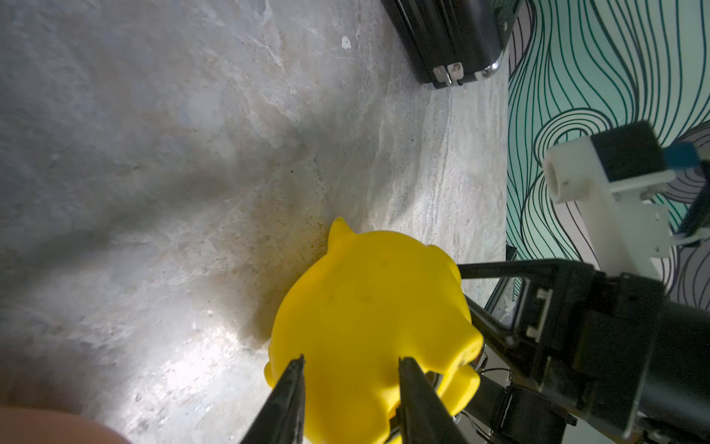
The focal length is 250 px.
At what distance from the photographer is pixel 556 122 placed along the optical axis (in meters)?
0.422

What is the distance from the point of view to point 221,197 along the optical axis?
13.3cm

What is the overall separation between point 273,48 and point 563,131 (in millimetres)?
499

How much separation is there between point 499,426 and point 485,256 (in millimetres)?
240

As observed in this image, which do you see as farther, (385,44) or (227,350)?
(385,44)

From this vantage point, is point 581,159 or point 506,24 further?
point 506,24

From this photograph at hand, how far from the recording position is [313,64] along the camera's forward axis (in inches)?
6.18

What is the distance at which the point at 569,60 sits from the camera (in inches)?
14.70

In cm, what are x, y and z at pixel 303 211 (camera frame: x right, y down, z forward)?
(-3.2, -1.0, 16.9)

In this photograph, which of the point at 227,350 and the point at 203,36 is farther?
the point at 227,350

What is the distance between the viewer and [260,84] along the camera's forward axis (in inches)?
5.41

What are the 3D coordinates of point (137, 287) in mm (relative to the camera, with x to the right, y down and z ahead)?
(-98, 26, 115)

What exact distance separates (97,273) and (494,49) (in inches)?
10.38

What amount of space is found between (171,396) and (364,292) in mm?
117

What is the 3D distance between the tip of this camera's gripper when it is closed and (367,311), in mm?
24

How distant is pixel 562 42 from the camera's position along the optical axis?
0.367 m

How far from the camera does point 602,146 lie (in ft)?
0.474

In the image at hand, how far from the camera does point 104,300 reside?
0.108m

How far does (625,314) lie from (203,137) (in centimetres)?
21.2

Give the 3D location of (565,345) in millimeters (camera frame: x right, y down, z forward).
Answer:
(108, 55, 124)

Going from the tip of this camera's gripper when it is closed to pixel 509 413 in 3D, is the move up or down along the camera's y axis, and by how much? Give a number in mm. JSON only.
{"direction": "down", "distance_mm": 201}

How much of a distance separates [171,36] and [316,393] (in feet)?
0.515

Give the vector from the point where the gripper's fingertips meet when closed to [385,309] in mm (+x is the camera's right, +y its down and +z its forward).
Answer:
(16, -15, 16)

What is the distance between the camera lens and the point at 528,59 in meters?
0.402

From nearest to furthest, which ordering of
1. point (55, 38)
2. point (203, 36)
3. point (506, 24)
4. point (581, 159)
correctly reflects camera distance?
point (55, 38), point (203, 36), point (581, 159), point (506, 24)

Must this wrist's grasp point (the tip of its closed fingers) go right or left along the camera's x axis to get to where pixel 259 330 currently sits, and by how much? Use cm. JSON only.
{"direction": "left", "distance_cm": 5.9}

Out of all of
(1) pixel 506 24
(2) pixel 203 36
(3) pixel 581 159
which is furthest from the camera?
(1) pixel 506 24
